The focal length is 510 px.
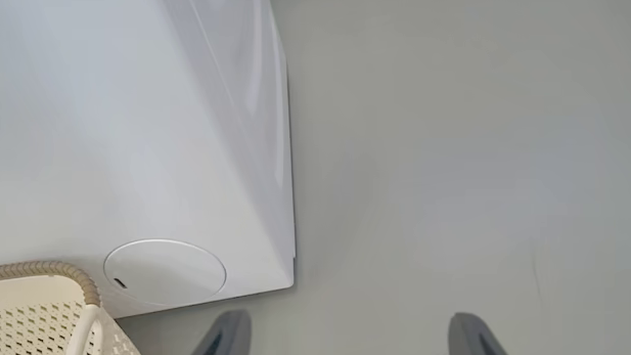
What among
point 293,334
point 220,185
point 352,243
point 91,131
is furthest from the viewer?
point 352,243

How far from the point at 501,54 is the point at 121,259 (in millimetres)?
537

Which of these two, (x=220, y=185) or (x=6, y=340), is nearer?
(x=220, y=185)

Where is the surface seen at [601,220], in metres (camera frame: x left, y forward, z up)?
(-0.281, 0.479, -0.042)

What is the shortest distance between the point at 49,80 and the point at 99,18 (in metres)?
0.06

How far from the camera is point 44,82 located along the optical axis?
313 millimetres

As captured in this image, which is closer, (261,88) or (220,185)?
(220,185)

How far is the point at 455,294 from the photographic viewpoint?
1.516 ft

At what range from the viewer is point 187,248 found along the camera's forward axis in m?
0.43

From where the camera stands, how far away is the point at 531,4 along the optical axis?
74.3cm

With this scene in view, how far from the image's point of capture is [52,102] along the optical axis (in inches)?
12.72

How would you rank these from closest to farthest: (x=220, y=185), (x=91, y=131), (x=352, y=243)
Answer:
(x=91, y=131), (x=220, y=185), (x=352, y=243)

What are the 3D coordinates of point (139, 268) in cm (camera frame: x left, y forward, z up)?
(15.8, 45.2, -8.3)

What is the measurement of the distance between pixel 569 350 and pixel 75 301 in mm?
433

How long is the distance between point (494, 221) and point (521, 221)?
0.03 m

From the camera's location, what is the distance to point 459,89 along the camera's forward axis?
65.4 cm

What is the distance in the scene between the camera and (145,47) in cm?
30.1

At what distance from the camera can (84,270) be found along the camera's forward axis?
0.45 meters

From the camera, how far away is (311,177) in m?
0.60

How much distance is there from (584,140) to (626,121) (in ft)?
0.18

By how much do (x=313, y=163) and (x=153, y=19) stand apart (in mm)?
349

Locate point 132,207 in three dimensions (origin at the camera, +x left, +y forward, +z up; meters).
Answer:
(0.141, 0.394, -0.024)

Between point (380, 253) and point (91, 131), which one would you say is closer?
point (91, 131)
